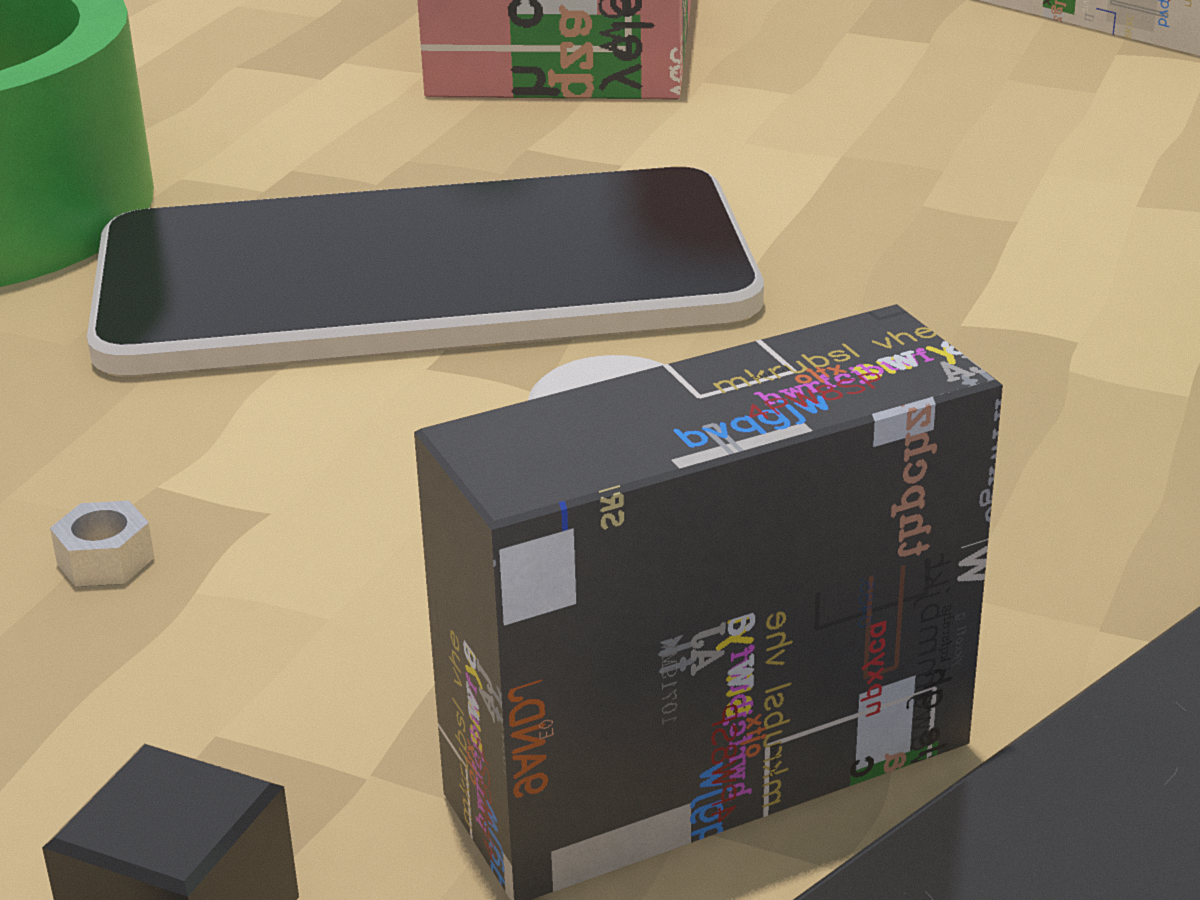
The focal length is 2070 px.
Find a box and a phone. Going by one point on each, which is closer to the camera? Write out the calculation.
Box: pixel (705, 590), depth: about 30.0 cm
Phone: pixel (417, 271), depth: about 47.8 cm
Comparison: 30.0 < 47.8
Answer: box
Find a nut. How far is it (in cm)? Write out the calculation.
Position in the image: (102, 543)
Opposite edges: (53, 546), (151, 540)
Span in the image = sqrt((151 - 53)^2 + (546 - 540)^2) = 98 px
Real span: about 1.8 cm
Depth = focal length * real span / span in the image = 2070 * 1.8 / 98 = 38.0 cm
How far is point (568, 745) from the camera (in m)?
0.303
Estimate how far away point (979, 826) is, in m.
0.316
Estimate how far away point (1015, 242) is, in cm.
50.2
